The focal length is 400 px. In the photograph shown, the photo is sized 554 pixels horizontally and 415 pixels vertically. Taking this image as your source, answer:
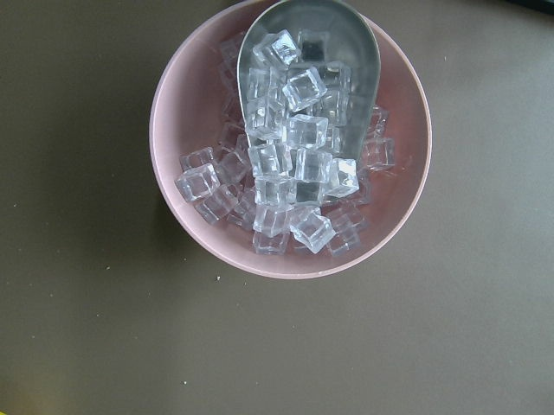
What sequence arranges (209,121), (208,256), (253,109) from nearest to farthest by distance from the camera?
(253,109) < (209,121) < (208,256)

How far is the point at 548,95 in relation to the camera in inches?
15.23

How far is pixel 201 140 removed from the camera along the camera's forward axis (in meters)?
0.325

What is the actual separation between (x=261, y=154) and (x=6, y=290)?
0.253m

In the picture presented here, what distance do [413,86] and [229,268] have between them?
0.696ft

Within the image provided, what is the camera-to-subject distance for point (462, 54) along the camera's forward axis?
377mm

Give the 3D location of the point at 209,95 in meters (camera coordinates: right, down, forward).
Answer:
(-0.053, -0.087, 0.315)

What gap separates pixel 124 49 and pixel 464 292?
0.383 meters

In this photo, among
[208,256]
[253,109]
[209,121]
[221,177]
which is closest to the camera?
[253,109]

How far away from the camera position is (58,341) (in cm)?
34.4

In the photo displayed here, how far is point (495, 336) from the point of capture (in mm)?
385

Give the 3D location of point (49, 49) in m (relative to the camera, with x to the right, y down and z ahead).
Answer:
(-0.195, -0.134, 0.340)

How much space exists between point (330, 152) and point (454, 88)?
177 millimetres

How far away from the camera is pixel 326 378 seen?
14.50 inches

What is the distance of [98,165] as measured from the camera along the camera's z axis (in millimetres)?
345

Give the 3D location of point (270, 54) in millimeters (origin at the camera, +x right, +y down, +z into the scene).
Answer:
(-4, -98, 256)

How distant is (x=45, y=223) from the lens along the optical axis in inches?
13.46

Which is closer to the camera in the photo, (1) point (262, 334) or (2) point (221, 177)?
(2) point (221, 177)

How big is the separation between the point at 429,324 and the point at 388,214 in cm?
14.6

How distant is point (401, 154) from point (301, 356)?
201 mm

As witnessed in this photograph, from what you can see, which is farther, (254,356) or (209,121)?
(254,356)

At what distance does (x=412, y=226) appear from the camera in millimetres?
377

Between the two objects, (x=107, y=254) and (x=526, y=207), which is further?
(x=526, y=207)
